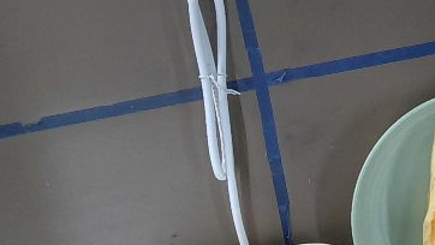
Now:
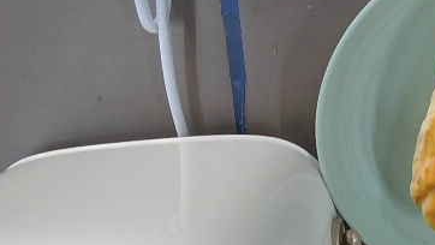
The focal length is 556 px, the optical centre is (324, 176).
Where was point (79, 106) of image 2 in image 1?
[157, 244]
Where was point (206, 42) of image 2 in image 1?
[257, 181]
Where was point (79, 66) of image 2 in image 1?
[157, 213]
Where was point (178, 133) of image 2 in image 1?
out of view
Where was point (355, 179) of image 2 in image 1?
out of view
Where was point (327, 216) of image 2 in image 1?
out of view
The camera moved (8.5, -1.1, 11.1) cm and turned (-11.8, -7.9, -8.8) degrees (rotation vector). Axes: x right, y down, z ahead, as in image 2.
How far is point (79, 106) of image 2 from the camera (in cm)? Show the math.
Match in image 1: (157, 244)
Lens distortion: small
Without the rotation = (157, 244) rotated by (11.8, 7.9, 8.8) degrees = (238, 109)
Disparity in x = 238 - 79 = 159 px
Pixels from centre = 238 - 324 = -86 px
Depth = (focal length × move right - pixels from centre × move ahead) / disparity = (556 × 8.5 - (-86) × 11.1) / 159 = (4726 - (-954.6)) / 159 = 5680.6 / 159 = 35.7 cm
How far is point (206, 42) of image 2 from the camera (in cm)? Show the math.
Match in image 1: (257, 181)
Lens distortion: small
Without the rotation = (257, 181) rotated by (11.8, 7.9, 8.8) degrees = (342, 61)
Disparity in x = 342 - 206 = 136 px
Pixels from centre = 342 - 324 = 18 px
Depth = (focal length × move right - pixels from centre × move ahead) / disparity = (556 × 8.5 - 18 × 11.1) / 136 = (4726 - 199.8) / 136 = 4526.2 / 136 = 33.3 cm
